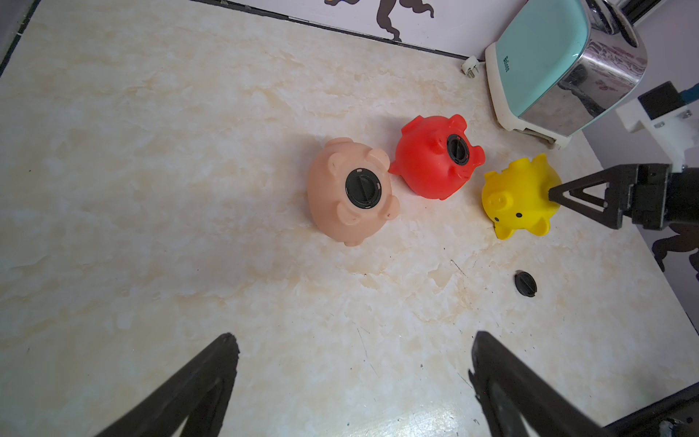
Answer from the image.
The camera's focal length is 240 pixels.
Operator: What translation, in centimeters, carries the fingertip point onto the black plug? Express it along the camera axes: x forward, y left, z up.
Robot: (17.5, -1.1, 7.3)
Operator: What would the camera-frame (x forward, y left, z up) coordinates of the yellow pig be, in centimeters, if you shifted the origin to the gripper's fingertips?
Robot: (27.6, -24.6, 7.4)
